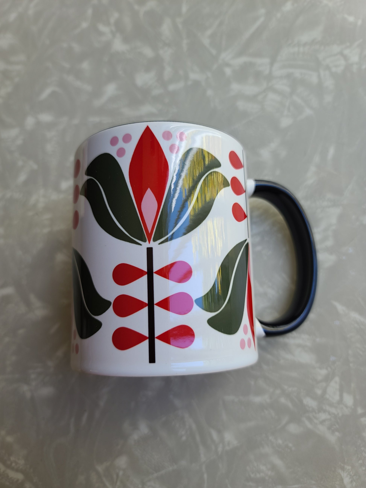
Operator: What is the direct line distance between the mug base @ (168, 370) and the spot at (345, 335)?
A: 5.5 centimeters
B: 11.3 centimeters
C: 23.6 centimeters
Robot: B
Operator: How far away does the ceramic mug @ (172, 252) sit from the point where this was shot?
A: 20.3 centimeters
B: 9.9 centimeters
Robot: A
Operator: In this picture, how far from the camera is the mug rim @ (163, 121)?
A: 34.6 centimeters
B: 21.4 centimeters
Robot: B
